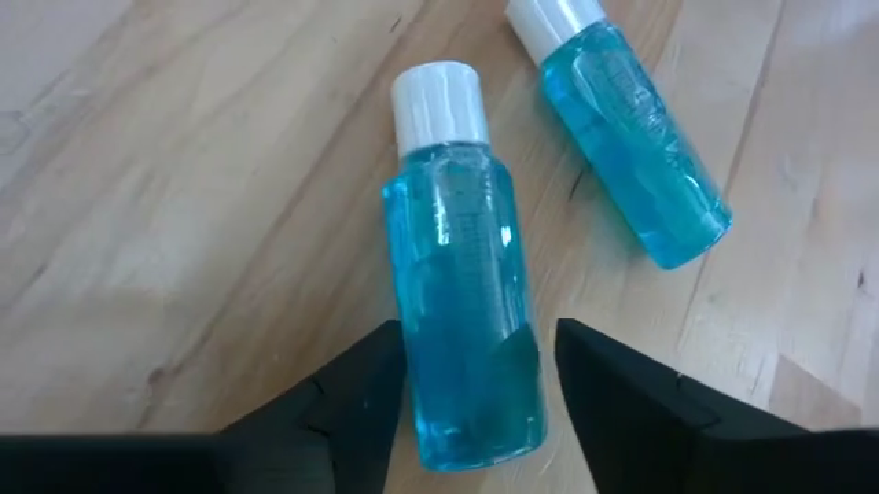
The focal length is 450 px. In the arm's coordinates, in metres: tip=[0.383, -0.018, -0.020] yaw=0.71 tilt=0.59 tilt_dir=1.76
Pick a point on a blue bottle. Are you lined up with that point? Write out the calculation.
Blue bottle: at (449, 206)
Where the gripper would land: (483, 328)
Offset right in the image ≈ -0.013 m
Offset up in the image ≈ 0.026 m
Image right, in the arm's axes = (cos(yaw), sin(yaw)) = (cos(0.71), sin(0.71)) = (0.758, 0.652)
Image up, in the arm's axes = (-sin(yaw), cos(yaw)) = (-0.652, 0.758)
Move = offset right * image right + offset up * image up = -0.013 * (0.758, 0.652) + 0.026 * (-0.652, 0.758) = (-0.027, 0.011) m
Goal = tip + move = (0.383, -0.018) + (-0.027, 0.011) = (0.356, -0.007) m
Distance to move = sqrt((-0.027)^2 + 0.011^2) = 0.029 m
Lined up (within 0.02 m)? 0.029 >= 0.02, so no
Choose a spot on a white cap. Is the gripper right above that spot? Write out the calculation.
White cap: at (434, 93)
Where the gripper would land: (483, 328)
Offset right in the image ≈ -0.016 m
Offset up in the image ≈ 0.052 m
Image right, in the arm's axes = (cos(yaw), sin(yaw)) = (cos(0.71), sin(0.71)) = (0.758, 0.652)
Image up, in the arm's axes = (-sin(yaw), cos(yaw)) = (-0.652, 0.758)
Move = offset right * image right + offset up * image up = -0.016 * (0.758, 0.652) + 0.052 * (-0.652, 0.758) = (-0.046, 0.029) m
Goal = tip + move = (0.383, -0.018) + (-0.046, 0.029) = (0.337, 0.011) m
Distance to move = sqrt((-0.046)^2 + 0.029^2) = 0.054 m
Lined up (within 0.02 m)? 0.054 >= 0.02, so no
